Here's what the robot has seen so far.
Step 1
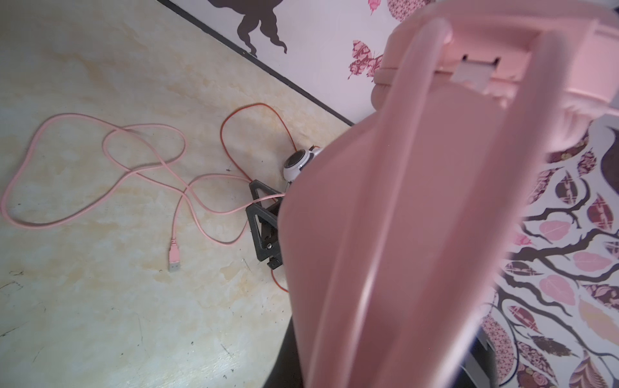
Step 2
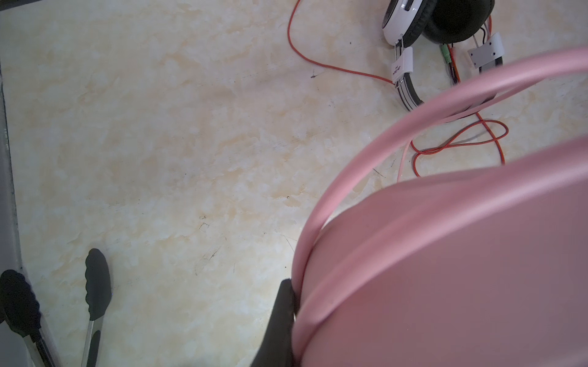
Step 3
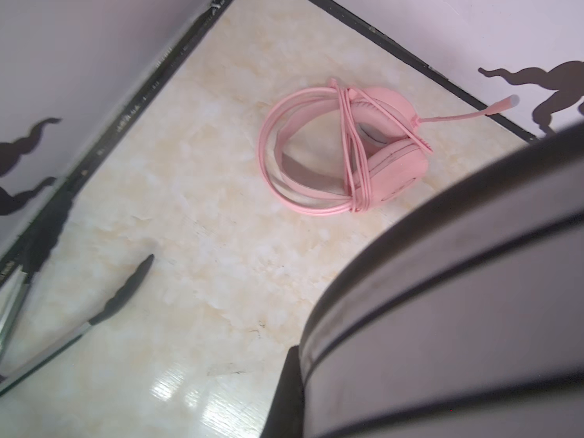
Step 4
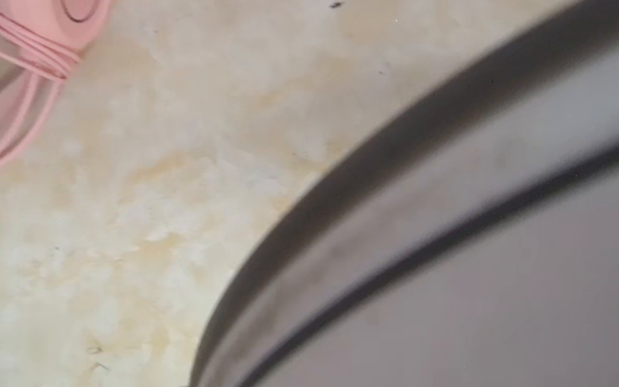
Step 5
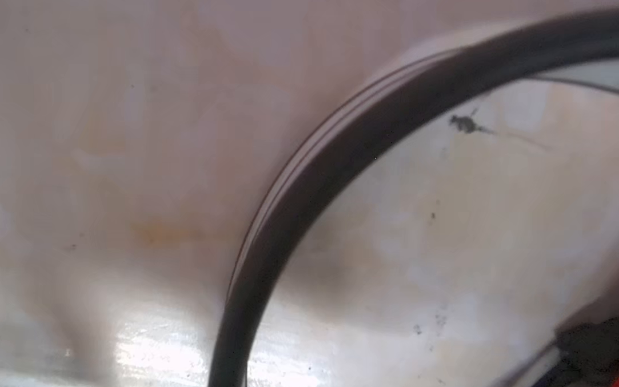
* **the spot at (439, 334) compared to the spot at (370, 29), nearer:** the spot at (370, 29)
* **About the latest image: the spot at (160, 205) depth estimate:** 9.2 cm
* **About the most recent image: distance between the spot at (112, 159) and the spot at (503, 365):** 13.8 cm
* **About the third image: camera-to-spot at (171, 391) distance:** 33.4 cm
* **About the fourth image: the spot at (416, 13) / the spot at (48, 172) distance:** 30.1 cm
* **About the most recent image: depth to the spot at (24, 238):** 8.3 cm
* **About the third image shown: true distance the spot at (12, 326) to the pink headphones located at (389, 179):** 46.2 cm
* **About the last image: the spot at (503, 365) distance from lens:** 13.9 cm
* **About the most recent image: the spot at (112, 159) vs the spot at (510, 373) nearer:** the spot at (112, 159)
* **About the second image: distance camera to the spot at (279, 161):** 35.0 cm
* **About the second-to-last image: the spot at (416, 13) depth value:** 40.2 cm
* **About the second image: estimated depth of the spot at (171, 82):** 36.8 cm
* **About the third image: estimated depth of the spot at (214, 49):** 41.5 cm
